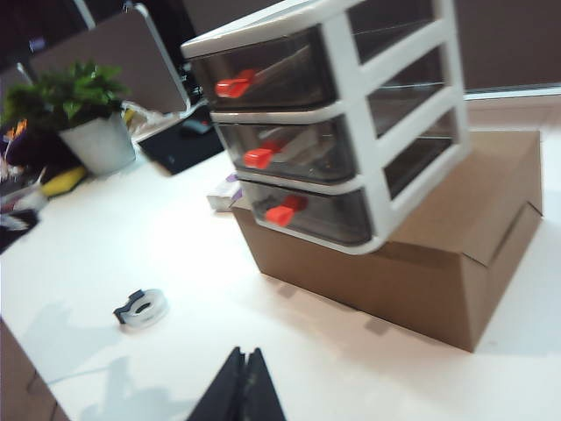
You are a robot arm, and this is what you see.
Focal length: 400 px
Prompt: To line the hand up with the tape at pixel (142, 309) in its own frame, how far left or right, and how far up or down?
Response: left by 16.3 cm, then down by 26.1 cm

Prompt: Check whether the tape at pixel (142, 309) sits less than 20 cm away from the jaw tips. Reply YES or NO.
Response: NO

